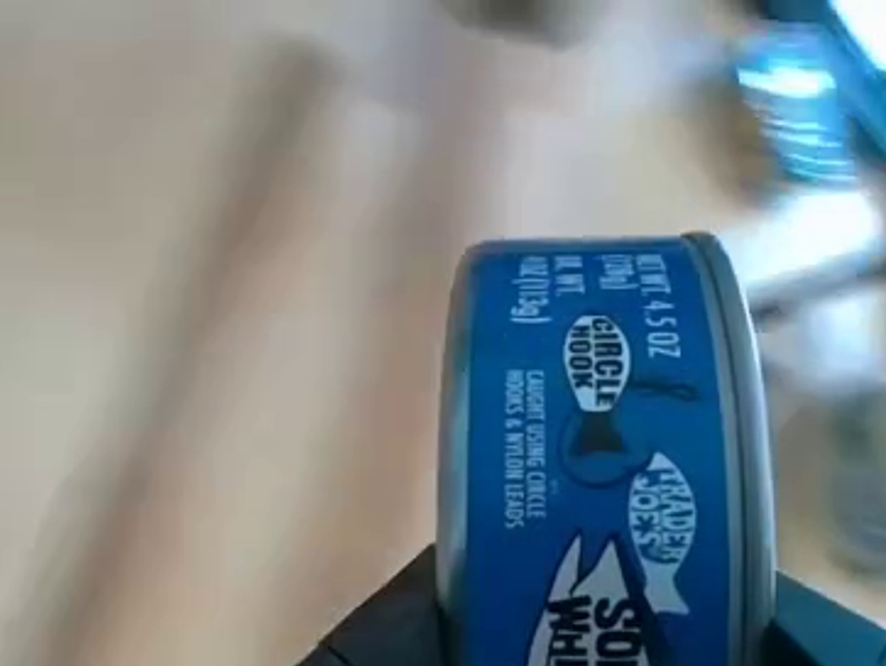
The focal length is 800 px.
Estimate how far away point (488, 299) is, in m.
0.09
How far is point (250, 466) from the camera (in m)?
0.19
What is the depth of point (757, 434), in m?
0.08
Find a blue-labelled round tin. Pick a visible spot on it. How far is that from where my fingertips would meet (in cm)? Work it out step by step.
Where the fingertips would meet: at (599, 580), depth ≈ 10.9 cm
Blue-labelled round tin: at (608, 530), depth ≈ 8.0 cm
Ahead = object depth - fingertip depth = 8.0 - 10.9 = -2.9 cm
Right of the fingertips ≈ -0.2 cm
Down from the fingertips ≈ -1.0 cm
Total distance = √(ahead² + right² + down²) = √((-2.9)² + (-0.2)² + (-1.0)²) = 3.1 cm
